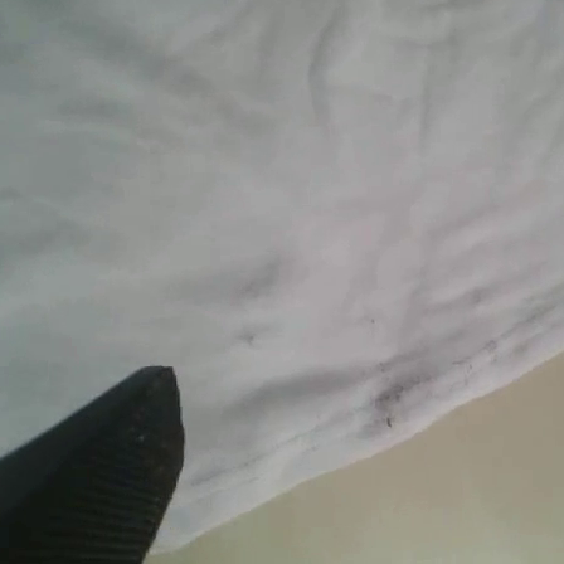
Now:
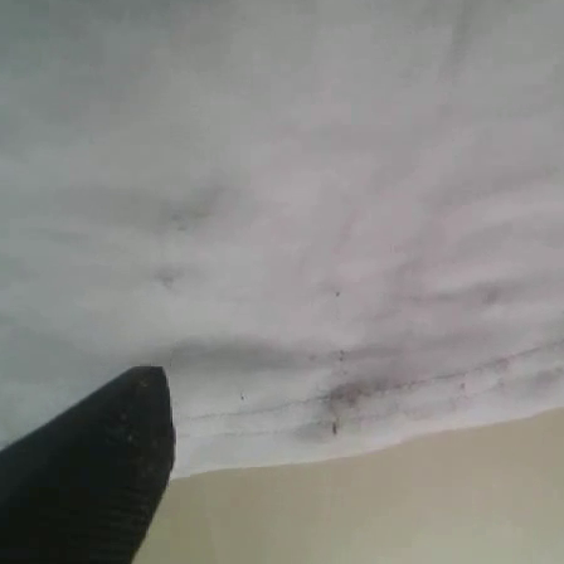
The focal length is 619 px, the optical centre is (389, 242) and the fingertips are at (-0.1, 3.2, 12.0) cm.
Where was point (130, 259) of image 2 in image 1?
[219, 329]
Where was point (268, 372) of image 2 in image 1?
[334, 393]
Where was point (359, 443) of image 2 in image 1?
[407, 429]
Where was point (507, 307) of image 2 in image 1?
[488, 303]
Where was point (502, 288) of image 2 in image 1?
[483, 291]
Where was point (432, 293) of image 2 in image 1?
[437, 306]
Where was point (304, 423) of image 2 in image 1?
[365, 425]
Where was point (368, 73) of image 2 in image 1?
[370, 158]
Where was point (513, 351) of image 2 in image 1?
[498, 334]
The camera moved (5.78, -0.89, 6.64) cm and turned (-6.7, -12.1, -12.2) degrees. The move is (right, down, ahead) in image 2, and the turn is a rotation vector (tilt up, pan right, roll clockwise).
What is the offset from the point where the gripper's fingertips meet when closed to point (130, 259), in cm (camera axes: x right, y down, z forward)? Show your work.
In image 1: (219, 329)
Lens distortion: small
Corrected for the turn = (219, 329) rotated by (6.7, 12.1, 12.2) degrees = (347, 232)
Parallax in x = 347 − 130 = 217 px
Pixels from centre = 347 − 389 = -42 px
Depth = (focal length × move right − pixels from centre × move ahead) ÷ parallax = (619 × 5.78 − (-42) × 6.64) ÷ 217 = (3577.82 − (-278.88)) ÷ 217 = 3856.7 ÷ 217 = 17.8 cm
Right of the camera = (x − centre x) × depth ÷ focal length = (130 − 389) × 17.8 ÷ 619 = -7.4 cm
Down from the camera = (y − centre y) × depth ÷ focal length = (259 − 242) × 17.8 ÷ 619 = 0.5 cm
Offset = (right, down, depth) − fingertips = (-7.4, 0.5, 17.8) − (-0.1, 3.2, 12.0) = (-7.3, -2.7, 5.8) cm
If I closed now, would that point be between the fingertips? no
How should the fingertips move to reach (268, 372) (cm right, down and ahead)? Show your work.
In image 1: (334, 393)
Lens distortion: small
Corrected for the turn = (334, 393) rotated by (6.7, 12.1, 12.2) degrees = (442, 317)
Parallax in x = 442 − 268 = 174 px
Pixels from centre = 442 − 389 = 53 px
Depth = (focal length × move right − pixels from centre × move ahead) ÷ parallax = (619 × 5.78 − 53 × 6.64) ÷ 174 = (3577.82 − 351.92) ÷ 174 = 3225.9 ÷ 174 = 18.5 cm
Right of the camera = (x − centre x) × depth ÷ focal length = (268 − 389) × 18.5 ÷ 619 = -3.6 cm
Down from the camera = (y − centre y) × depth ÷ focal length = (372 − 242) × 18.5 ÷ 619 = 3.9 cm
Offset = (right, down, depth) − fingertips = (-3.6, 3.9, 18.5) − (-0.1, 3.2, 12.0) = (-3.5, 0.7, 6.5) cm
If I closed now, would that point be between the fingertips? no
